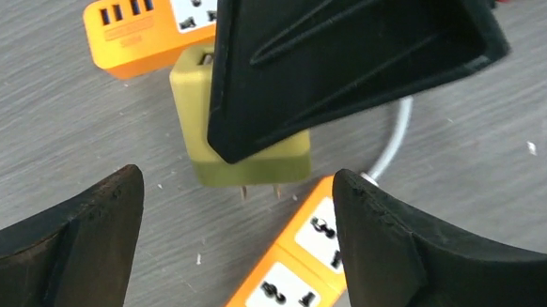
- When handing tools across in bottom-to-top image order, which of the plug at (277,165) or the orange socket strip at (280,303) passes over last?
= the plug
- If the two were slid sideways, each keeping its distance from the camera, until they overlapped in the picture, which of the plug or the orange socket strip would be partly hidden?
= the orange socket strip
